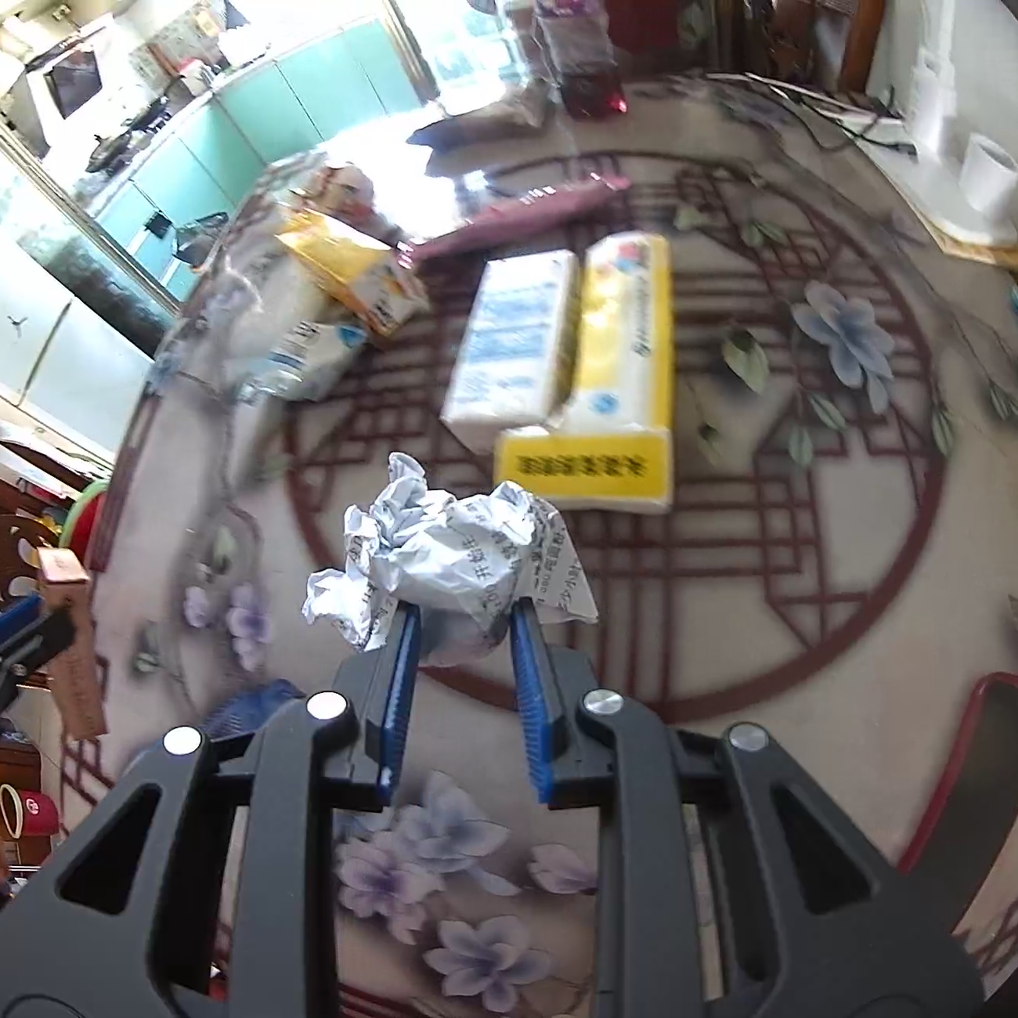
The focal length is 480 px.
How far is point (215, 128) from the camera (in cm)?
177.1
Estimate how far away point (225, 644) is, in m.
0.26
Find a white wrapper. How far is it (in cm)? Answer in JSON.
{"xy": [453, 556], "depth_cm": 12.4}
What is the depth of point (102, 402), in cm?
141.8
